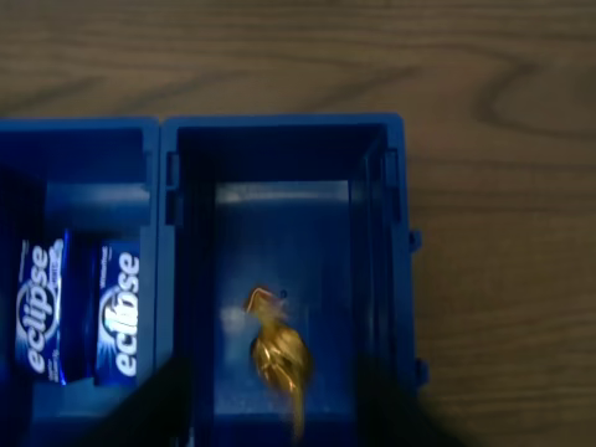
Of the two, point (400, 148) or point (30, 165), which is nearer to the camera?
point (400, 148)

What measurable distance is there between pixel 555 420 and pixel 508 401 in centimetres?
2.9

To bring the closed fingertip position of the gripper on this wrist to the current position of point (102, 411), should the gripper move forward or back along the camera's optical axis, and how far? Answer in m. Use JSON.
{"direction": "back", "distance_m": 0.028}

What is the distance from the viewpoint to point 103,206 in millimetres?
230

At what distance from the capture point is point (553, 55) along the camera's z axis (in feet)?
0.907

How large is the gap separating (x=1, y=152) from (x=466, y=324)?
261mm

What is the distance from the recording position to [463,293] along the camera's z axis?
0.809 ft

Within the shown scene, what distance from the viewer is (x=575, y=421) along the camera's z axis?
0.239 meters

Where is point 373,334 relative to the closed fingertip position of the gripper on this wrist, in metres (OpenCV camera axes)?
(0.039, 0.019, 0.087)

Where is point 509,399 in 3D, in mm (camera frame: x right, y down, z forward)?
(122, 101, 239)

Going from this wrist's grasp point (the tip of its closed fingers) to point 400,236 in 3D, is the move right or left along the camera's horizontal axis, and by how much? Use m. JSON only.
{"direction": "right", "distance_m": 0.045}

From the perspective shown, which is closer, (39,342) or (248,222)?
(39,342)

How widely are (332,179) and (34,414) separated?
0.210 metres

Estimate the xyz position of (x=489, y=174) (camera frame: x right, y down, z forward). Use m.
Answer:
(0.119, -0.031, 0.260)

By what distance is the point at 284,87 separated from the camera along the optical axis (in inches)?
10.16

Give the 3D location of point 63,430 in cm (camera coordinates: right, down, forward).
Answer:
(-3.5, 3.1, 5.9)

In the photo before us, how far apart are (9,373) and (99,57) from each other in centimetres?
19.1

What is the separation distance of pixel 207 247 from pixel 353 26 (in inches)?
6.83

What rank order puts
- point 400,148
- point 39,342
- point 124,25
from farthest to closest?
point 124,25
point 39,342
point 400,148

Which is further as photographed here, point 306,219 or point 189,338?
point 306,219

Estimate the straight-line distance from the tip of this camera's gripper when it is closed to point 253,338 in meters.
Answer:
0.134

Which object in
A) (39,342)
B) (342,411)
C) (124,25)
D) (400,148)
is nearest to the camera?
(400,148)

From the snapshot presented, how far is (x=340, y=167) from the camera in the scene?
0.719 feet

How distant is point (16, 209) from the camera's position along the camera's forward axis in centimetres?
20.3

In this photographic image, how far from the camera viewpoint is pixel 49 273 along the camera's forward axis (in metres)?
0.195

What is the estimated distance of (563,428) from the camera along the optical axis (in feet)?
0.782

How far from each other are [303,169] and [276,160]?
0.020 metres
